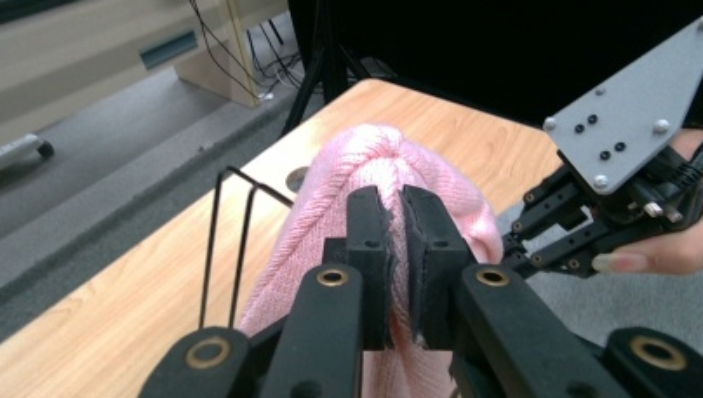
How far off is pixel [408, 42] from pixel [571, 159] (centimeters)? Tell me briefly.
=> Pixel [571, 159] and pixel [408, 42] sit about 137.3 centimeters from each other.
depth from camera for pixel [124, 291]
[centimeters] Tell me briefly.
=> The depth of pixel [124, 291] is 36.7 centimeters.
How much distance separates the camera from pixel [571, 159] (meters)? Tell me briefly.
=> In camera coordinates, pixel [571, 159] has a depth of 0.194 meters.
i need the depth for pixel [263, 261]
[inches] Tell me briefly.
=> Pixel [263, 261] sits 15.0 inches from the camera.
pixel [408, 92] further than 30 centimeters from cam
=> Yes
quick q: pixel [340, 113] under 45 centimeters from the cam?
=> No
